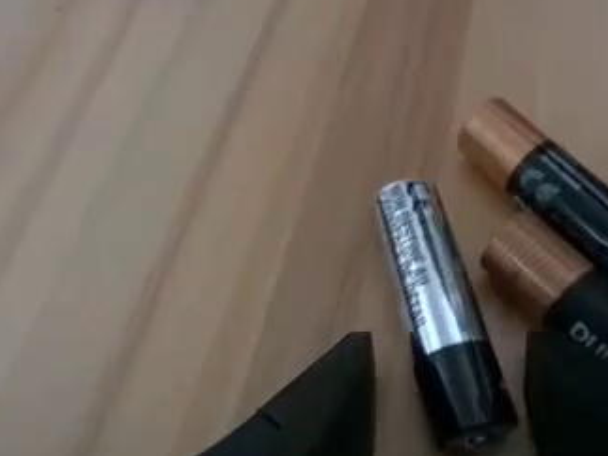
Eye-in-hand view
Input: How long is the silver battery physically?
Output: 5.0 cm
Input: To pick up the silver battery, how wide is it across?
Output: 1.2 cm
Input: Tell me the distance from the viewpoint to the silver battery.
Output: 10.3 cm
